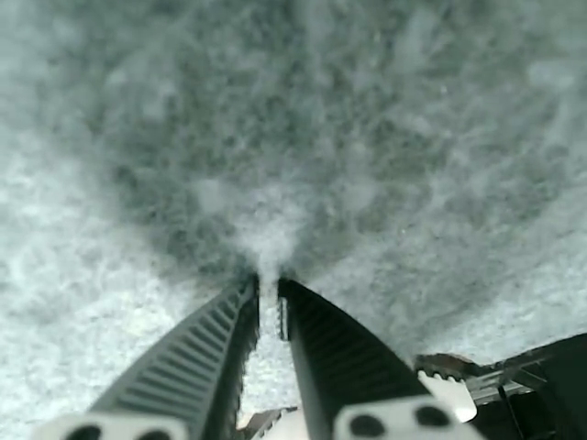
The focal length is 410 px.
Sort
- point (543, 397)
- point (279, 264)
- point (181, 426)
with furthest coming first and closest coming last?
point (543, 397), point (279, 264), point (181, 426)

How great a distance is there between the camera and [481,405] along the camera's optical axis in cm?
25.9

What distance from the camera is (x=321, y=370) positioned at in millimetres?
91

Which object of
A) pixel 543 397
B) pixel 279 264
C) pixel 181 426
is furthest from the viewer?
pixel 543 397

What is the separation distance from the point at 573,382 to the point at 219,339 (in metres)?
0.209

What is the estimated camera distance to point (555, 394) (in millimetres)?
220

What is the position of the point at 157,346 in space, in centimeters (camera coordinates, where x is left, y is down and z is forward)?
(3.1, 2.9, 9.6)

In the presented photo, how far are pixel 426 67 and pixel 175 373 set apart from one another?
8.3 centimetres

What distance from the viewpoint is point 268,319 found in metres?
0.143

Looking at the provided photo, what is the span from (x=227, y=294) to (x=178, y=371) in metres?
0.031

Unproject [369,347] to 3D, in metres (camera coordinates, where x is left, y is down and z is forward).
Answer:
(-0.018, 0.030, 0.097)

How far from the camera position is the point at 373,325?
160 mm

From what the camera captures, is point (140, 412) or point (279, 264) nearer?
point (140, 412)

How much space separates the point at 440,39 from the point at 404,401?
70mm

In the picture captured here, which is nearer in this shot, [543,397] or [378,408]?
[378,408]

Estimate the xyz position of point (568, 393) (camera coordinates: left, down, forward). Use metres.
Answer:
(-0.144, 0.090, 0.215)

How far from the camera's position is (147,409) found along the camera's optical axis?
0.258ft

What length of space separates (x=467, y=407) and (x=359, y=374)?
136 mm

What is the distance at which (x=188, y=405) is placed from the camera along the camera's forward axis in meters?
0.080

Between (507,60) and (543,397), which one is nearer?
(507,60)

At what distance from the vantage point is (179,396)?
0.082 m

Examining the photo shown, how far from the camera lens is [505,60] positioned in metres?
0.090

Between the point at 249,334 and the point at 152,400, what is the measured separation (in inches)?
1.37
